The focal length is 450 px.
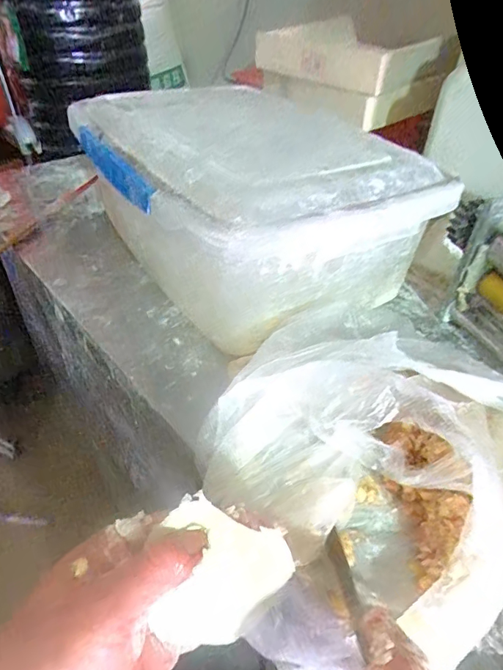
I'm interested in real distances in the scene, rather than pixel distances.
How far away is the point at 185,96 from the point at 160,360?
0.332 m

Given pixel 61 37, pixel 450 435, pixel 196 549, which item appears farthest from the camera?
pixel 61 37

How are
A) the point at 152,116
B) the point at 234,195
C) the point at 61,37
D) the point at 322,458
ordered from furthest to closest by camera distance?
the point at 61,37 > the point at 152,116 > the point at 234,195 > the point at 322,458

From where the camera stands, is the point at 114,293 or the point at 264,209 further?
the point at 114,293

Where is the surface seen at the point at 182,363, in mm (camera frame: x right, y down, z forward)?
(-65, 27, 419)

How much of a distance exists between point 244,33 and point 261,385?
108.3 centimetres

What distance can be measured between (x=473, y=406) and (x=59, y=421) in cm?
118.1

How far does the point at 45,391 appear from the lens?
3.973 ft

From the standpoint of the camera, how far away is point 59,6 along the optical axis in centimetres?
70.7

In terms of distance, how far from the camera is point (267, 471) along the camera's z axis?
308 millimetres

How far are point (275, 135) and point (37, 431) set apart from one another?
3.575ft

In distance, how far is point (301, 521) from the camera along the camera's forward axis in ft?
0.909

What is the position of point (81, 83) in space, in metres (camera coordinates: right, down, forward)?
(-0.328, -0.485, 0.857)

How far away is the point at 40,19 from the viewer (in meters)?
0.709

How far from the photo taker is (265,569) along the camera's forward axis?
0.777 ft

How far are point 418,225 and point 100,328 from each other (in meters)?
0.317

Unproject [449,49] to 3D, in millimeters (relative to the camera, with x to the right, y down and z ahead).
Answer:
(269, -388, 605)

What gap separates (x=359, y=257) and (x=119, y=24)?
2.251 feet

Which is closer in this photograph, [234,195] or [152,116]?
[234,195]

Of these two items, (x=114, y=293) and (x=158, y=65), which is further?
(x=158, y=65)

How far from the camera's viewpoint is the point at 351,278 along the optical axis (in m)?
0.427

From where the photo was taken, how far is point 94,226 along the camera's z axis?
615 millimetres

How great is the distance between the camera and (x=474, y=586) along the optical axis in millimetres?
253
